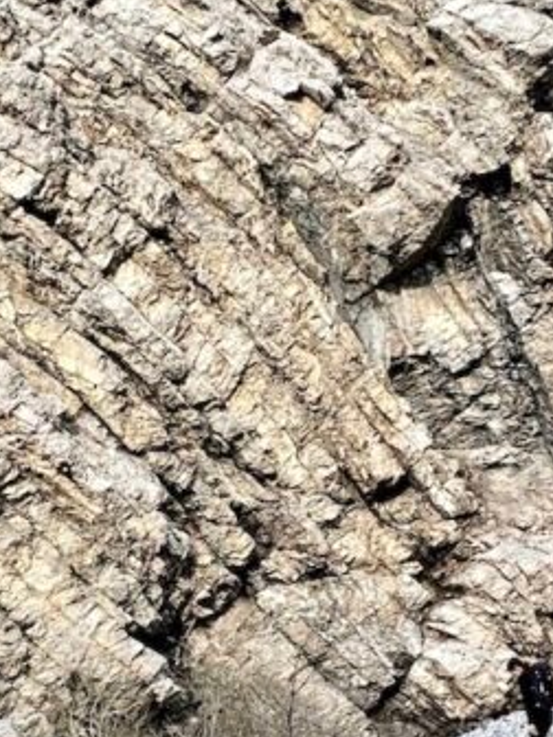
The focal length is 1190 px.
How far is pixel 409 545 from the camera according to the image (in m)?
31.8

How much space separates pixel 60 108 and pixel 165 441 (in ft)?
32.9

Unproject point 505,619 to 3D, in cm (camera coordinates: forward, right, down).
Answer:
(3041, 592, 647)

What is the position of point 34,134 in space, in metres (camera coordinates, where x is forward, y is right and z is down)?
(33.82, -6.70, -6.35)

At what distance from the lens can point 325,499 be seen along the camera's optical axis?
31.9 meters

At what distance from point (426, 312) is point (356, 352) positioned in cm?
280

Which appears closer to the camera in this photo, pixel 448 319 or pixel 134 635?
pixel 134 635

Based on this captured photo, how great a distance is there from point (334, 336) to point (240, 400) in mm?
3287

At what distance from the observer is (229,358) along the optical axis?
32513mm

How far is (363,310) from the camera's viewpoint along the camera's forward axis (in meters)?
34.5

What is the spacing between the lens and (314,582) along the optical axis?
31.3 meters

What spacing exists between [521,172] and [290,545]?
13.1 meters

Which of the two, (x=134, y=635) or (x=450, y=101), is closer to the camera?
(x=134, y=635)

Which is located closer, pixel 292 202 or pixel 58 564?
pixel 58 564

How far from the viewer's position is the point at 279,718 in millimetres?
28059

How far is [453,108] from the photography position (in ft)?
120

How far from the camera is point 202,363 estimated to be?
3228 cm

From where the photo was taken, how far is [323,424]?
3252 cm

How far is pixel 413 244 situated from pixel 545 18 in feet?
28.2

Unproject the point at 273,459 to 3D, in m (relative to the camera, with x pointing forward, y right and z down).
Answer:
(32.02, -0.09, 2.46)

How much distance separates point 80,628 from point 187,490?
4.92 metres
